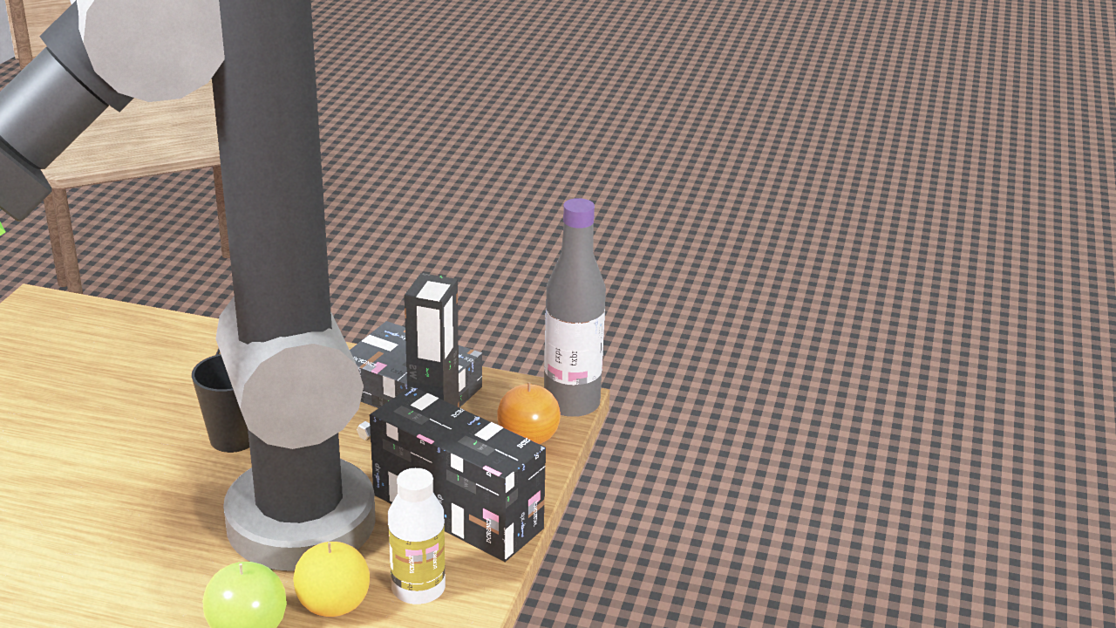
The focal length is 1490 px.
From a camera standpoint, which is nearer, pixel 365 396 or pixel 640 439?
pixel 365 396

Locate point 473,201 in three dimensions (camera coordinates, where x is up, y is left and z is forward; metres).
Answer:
(0.289, 0.217, 3.850)

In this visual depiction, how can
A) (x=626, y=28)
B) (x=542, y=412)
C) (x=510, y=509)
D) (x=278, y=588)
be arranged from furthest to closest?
(x=626, y=28)
(x=542, y=412)
(x=510, y=509)
(x=278, y=588)

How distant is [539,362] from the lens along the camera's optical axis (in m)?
3.219

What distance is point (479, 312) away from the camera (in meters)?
3.387

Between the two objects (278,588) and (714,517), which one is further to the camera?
(714,517)

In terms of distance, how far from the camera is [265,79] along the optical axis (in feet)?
3.660

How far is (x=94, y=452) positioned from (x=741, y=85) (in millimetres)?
3345

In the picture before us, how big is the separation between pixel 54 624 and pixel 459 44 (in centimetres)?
368.8

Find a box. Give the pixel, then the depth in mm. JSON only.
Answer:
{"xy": [432, 337], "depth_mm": 1403}

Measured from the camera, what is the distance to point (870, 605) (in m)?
2.594

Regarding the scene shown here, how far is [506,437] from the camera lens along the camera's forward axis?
4.440 feet

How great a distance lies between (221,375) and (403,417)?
0.229 m

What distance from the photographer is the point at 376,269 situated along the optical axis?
3.543m

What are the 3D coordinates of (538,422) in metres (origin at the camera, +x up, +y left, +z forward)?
(-0.107, 0.019, 1.470)

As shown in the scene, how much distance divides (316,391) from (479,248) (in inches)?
94.52

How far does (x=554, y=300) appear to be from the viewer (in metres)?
1.486

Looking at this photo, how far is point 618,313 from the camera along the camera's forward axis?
339.9 centimetres
